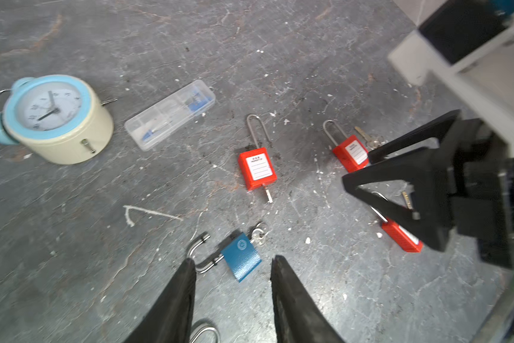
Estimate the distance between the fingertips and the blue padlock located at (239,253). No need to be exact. about 14 centimeters
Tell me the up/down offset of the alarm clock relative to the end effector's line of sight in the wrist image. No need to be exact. up: 3 centimeters
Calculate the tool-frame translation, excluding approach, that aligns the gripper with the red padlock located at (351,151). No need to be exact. right: 18 centimeters, down: 4 centimeters
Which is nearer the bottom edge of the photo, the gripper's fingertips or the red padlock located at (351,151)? the gripper's fingertips
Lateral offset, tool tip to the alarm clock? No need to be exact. left: 18 centimeters
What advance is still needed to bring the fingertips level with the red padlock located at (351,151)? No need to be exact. about 21 centimeters
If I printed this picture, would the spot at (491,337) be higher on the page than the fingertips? no
